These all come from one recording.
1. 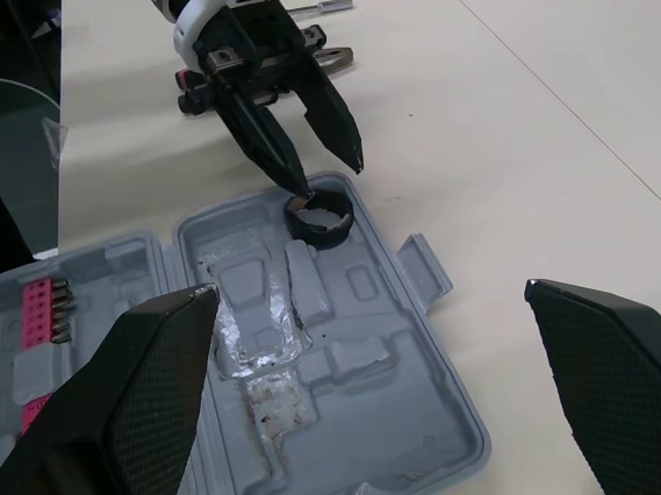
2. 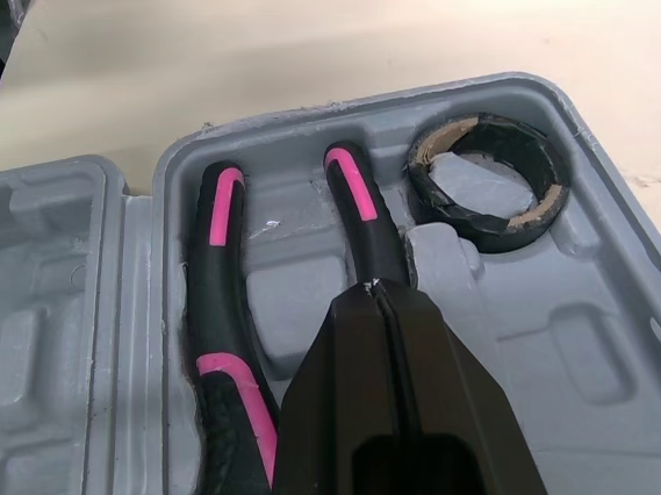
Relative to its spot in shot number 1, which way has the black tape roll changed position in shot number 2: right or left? right
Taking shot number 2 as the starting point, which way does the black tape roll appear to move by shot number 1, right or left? left
